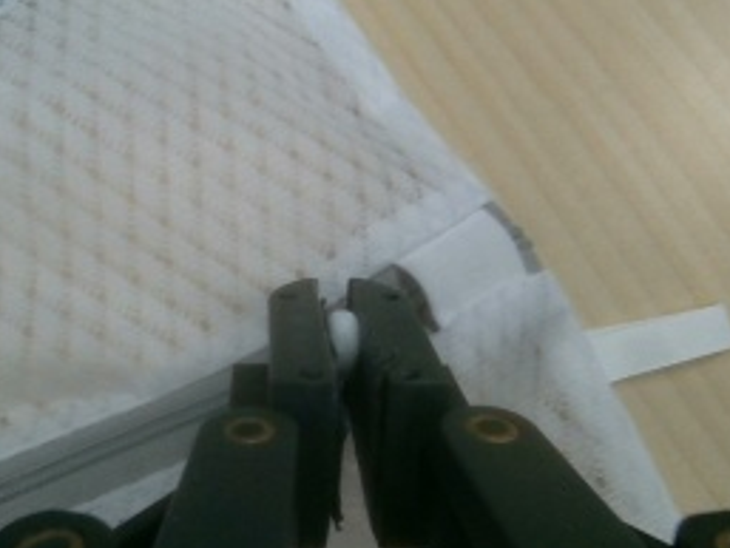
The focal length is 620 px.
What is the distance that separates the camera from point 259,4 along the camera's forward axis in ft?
0.472

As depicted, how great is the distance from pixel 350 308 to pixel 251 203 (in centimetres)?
4.3

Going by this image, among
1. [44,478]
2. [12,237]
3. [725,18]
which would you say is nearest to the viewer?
[44,478]

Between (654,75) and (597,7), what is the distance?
2.3 cm

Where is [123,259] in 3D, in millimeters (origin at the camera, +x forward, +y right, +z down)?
(118, -48, -3)

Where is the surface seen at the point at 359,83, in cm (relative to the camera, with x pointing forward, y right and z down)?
(14.4, -0.2, -4.4)

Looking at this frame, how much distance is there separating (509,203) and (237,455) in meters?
0.097

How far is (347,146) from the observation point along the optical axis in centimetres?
13.8

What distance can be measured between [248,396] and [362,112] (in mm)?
82

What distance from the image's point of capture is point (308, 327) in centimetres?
8.7

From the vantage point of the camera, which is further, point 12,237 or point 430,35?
point 430,35

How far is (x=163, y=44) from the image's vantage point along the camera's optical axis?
0.439 feet

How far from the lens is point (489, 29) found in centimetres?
15.8

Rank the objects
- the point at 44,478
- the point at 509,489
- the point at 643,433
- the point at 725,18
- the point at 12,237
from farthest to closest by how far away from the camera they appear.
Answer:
the point at 725,18
the point at 643,433
the point at 12,237
the point at 44,478
the point at 509,489

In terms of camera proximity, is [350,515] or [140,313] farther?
[140,313]

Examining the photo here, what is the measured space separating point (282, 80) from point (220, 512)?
10.6cm

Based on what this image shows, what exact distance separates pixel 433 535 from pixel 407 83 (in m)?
0.104

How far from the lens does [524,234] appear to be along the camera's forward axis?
0.142 m

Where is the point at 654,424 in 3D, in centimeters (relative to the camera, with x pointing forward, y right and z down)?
(13.9, 6.0, 3.2)

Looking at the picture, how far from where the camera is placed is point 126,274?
117 millimetres

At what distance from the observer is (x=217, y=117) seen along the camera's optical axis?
5.20 inches

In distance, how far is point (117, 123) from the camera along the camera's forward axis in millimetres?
126
